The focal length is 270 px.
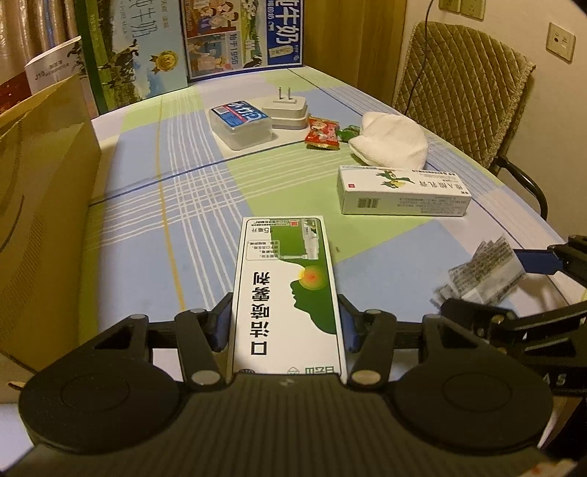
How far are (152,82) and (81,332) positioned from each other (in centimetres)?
50.7

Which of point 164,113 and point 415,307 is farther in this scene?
point 164,113

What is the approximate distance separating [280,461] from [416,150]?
30.4cm

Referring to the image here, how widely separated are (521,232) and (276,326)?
27.9cm

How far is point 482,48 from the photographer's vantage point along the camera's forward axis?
0.474 metres

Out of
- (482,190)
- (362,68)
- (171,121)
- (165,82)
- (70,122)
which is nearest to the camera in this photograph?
(70,122)

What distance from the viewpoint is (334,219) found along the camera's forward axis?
23.0cm

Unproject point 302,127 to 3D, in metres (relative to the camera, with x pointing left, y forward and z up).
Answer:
(-0.021, 0.343, 0.139)

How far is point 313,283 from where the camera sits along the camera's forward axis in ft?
0.463

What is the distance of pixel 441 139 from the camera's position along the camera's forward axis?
13.89 inches

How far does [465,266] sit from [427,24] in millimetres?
869

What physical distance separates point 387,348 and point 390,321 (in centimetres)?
1.8

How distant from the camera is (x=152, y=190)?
0.262m

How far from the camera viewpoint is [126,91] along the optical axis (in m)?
0.435

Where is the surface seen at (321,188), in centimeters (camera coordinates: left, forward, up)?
(-3.4, 26.0, 4.2)

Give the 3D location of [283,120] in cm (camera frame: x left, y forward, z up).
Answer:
(0.4, 33.5, 14.6)

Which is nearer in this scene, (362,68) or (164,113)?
(164,113)

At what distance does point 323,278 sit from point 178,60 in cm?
54.4

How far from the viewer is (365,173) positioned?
23.0 cm

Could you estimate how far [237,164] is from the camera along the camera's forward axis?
11.42 inches

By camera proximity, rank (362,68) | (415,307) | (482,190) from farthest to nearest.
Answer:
(362,68) > (482,190) > (415,307)

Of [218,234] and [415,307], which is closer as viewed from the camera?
[415,307]

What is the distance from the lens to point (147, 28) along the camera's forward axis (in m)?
0.366
